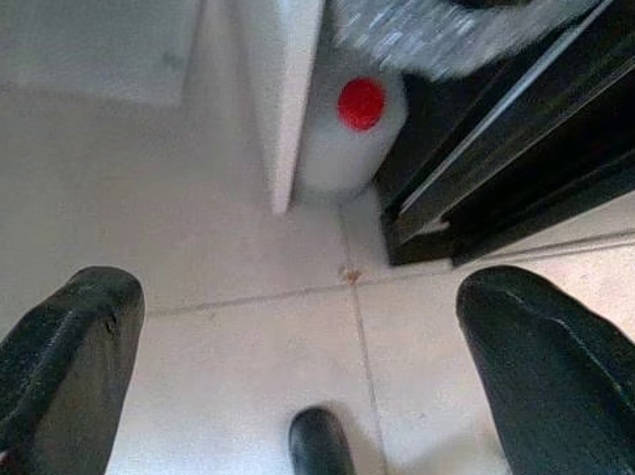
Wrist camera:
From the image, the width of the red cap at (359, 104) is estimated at 4.1 cm.
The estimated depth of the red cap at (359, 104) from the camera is 47.1 cm.
